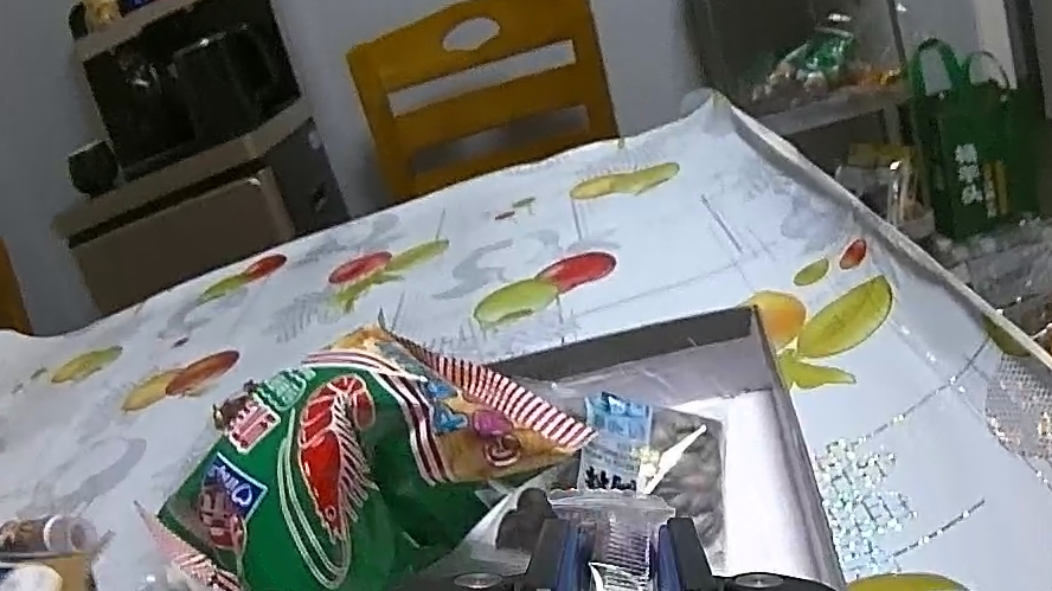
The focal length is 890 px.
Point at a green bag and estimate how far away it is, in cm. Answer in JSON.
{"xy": [329, 479], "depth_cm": 23.4}
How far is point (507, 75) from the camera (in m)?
1.492
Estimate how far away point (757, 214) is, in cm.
52.3
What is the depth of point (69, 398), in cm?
62.8
